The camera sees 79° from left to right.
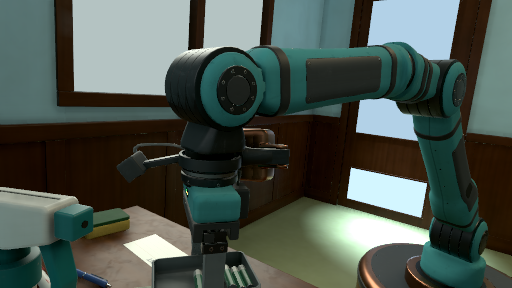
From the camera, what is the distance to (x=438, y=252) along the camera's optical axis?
3.329 ft

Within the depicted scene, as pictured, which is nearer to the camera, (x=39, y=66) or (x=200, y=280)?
(x=200, y=280)

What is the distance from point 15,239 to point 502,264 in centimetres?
280.3

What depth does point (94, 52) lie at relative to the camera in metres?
1.348

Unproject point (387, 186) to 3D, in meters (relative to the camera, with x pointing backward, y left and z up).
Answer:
(-2.765, -1.166, -0.377)

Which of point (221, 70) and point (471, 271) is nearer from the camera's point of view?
point (221, 70)

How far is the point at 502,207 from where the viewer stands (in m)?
2.302

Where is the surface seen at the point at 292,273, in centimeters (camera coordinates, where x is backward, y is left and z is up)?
(-183.8, -21.5, -76.3)

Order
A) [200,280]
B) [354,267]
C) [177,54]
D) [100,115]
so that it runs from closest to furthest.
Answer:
[200,280] → [100,115] → [177,54] → [354,267]

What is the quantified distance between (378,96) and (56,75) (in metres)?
1.195

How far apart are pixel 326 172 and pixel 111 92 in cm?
218.3

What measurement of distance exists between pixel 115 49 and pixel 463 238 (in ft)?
5.024

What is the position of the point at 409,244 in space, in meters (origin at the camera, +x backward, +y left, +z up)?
(-1.350, -0.664, -0.435)

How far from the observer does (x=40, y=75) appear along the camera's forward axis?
3.785 ft

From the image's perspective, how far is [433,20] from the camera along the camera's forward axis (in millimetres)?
2450

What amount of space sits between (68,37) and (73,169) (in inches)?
20.69

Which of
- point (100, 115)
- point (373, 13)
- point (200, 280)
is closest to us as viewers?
point (200, 280)

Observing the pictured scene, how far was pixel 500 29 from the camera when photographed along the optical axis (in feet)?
7.293

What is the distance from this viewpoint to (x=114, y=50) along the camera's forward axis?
141.8cm

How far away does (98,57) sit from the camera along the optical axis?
1.365 meters

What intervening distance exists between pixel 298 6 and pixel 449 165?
7.124ft

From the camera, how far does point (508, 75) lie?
2.221 metres

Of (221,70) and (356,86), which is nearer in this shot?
(221,70)
